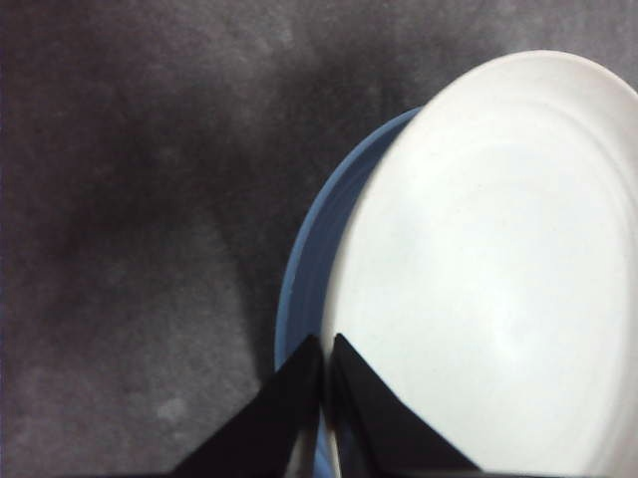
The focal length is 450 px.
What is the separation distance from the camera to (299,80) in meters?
0.189

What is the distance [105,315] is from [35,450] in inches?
1.80

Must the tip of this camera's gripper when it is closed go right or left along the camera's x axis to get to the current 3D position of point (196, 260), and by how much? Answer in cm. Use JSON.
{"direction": "left", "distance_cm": 4.9}

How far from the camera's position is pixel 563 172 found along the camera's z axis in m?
0.189

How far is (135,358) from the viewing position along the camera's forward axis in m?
0.157

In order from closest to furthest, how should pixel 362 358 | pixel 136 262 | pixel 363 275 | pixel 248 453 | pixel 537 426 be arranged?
pixel 248 453 → pixel 362 358 → pixel 363 275 → pixel 136 262 → pixel 537 426

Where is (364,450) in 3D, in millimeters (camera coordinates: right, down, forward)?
(6, 35, 76)

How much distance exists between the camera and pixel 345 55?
0.657 feet

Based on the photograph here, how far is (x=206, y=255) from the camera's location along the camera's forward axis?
16.9cm

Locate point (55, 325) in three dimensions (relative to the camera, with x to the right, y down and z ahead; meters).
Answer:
(-0.087, 0.028, 0.146)

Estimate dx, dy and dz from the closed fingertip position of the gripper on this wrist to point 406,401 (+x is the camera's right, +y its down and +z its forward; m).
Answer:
(0.024, 0.022, 0.020)

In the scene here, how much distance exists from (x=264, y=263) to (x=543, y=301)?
0.112 m

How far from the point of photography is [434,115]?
0.472 ft

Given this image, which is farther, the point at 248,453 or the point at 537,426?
the point at 537,426

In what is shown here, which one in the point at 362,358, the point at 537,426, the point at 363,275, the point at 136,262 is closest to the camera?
the point at 362,358

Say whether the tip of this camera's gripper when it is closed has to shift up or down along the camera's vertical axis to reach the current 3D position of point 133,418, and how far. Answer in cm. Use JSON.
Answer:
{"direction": "down", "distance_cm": 3.2}

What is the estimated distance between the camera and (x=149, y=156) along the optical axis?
161mm

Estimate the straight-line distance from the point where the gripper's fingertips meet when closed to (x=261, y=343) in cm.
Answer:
6.2

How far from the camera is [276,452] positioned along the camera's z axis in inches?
2.85

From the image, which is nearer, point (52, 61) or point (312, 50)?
point (52, 61)

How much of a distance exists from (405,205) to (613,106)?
4.48 inches

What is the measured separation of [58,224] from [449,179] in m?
0.129

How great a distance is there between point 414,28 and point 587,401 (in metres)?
0.187

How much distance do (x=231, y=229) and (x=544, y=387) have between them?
0.453 feet

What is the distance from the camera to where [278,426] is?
0.079 meters

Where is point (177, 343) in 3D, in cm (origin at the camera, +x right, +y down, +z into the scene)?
(-5.4, 3.7, 16.4)

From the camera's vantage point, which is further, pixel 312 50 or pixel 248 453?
pixel 312 50
